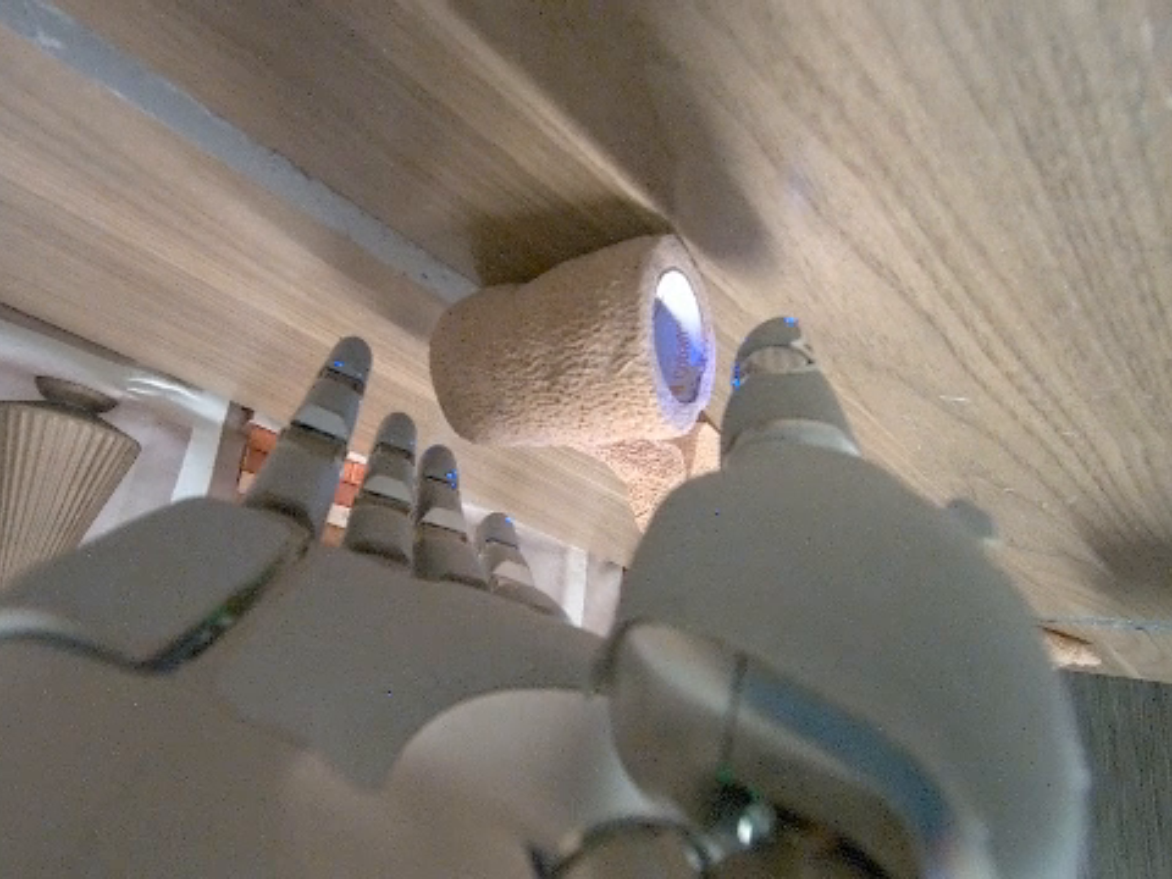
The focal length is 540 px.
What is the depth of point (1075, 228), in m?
0.12
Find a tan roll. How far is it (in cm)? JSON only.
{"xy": [560, 362], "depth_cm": 14.3}
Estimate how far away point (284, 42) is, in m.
0.12
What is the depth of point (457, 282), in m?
0.19
